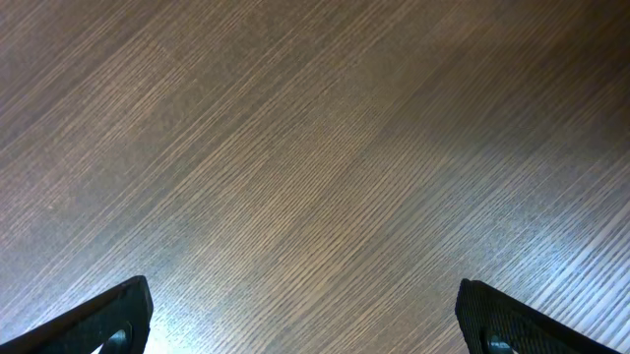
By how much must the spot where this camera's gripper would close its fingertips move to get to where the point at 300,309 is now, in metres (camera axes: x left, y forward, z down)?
(0.009, 0.153, 0.069)

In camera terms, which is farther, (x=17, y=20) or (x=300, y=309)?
(x=17, y=20)

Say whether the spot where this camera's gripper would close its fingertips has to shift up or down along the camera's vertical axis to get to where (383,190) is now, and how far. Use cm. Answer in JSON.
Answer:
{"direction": "up", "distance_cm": 2.4}

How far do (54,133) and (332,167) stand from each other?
23.3cm

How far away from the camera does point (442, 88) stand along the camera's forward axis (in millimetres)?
252

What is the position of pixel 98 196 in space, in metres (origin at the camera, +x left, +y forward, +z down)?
(0.175, 0.260, 0.017)

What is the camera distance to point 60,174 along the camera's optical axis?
26.2 cm

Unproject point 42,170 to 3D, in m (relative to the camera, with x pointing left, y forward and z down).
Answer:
(0.224, 0.263, -0.004)

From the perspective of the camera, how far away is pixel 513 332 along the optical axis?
71 millimetres

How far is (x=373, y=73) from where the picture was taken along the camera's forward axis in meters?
0.255

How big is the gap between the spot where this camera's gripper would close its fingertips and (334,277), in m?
0.160

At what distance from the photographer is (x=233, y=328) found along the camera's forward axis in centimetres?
24.9

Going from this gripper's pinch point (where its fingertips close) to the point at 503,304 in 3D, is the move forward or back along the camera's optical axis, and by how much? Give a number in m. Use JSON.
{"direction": "back", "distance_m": 0.020}

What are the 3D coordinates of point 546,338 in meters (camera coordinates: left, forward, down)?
(-0.046, 0.062, 0.032)

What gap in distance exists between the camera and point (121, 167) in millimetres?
260

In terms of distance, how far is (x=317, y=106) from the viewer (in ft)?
0.838

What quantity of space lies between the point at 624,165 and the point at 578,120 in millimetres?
48

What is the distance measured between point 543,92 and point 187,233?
303 millimetres

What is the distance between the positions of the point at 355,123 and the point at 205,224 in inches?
5.69

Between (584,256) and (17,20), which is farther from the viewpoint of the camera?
(17,20)

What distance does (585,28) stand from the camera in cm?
25.0

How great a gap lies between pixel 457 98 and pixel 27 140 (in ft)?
1.164

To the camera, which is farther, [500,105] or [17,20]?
[17,20]

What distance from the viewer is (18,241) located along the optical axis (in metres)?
0.260

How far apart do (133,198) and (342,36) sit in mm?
214
